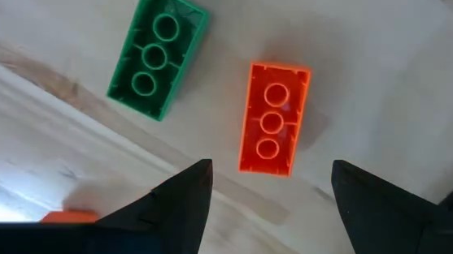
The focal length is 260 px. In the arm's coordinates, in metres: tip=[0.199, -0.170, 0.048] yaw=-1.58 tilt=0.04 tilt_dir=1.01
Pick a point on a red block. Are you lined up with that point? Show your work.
Red block: at (273, 119)
Where the gripper would land: (273, 135)
Gap right in the image ≈ 0.000 m
Gap up in the image ≈ 0.008 m
Image right, in the arm's axes = (cos(yaw), sin(yaw)) = (cos(-1.58), sin(-1.58)) = (-0.009, -1.000)
Image up, in the arm's axes = (-sin(yaw), cos(yaw)) = (1.000, -0.009)
Move = gap right × image right + gap up × image up = 0.000 × (-0.009, -1.000) + 0.008 × (1.000, -0.009) = (0.008, 0.000) m
New position = tip + move = (0.199, -0.170) + (0.008, 0.000) = (0.207, -0.170) m
Length of the move = √(0.008² + 0.000²) = 0.008 m
Lined up (within 0.02 m)? 0.008 < 0.02, so yes
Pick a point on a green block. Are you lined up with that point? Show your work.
Green block: at (158, 50)
Where the gripper would land: (273, 135)
Gap right in the image ≈ -0.063 m
Gap up in the image ≈ 0.047 m
Image right, in the arm's axes = (cos(yaw), sin(yaw)) = (cos(-1.58), sin(-1.58)) = (-0.009, -1.000)
Image up, in the arm's axes = (-sin(yaw), cos(yaw)) = (1.000, -0.009)
Move = gap right × image right + gap up × image up = -0.063 × (-0.009, -1.000) + 0.047 × (1.000, -0.009) = (0.048, 0.063) m
New position = tip + move = (0.199, -0.170) + (0.048, 0.063) = (0.247, -0.107) m
Length of the move = √(0.048² + 0.063²) = 0.079 m
Lined up (within 0.02 m)? 0.079 ≥ 0.02, so no
